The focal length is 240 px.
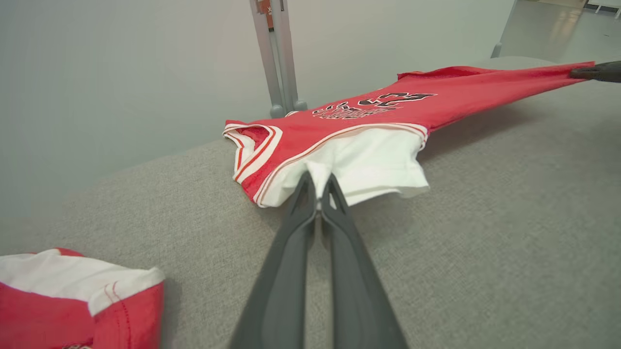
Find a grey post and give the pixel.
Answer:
[283, 58]

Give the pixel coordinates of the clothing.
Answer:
[72,300]

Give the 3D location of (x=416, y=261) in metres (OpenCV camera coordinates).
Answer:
(0.081, 0.072, 0.178)

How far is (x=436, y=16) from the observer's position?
2.377 feet

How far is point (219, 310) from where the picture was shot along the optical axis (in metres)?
0.164

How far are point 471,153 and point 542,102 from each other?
0.202 m

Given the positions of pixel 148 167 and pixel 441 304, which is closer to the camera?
pixel 441 304

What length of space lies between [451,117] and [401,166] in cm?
12.9

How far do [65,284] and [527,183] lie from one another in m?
0.417

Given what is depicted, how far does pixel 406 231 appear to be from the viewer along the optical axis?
196 mm

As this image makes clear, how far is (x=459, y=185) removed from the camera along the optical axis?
0.746 feet

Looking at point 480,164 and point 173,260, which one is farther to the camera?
point 480,164

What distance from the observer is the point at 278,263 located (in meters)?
0.064

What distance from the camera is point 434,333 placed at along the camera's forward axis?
0.145 m

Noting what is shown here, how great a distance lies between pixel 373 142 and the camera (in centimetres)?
17.9

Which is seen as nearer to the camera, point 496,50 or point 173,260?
point 173,260

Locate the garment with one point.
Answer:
(368, 131)

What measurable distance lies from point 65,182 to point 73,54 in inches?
11.98

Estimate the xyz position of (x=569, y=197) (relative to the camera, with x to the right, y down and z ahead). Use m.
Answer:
(0.242, 0.028, 0.209)

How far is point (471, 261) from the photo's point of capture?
17.5 cm
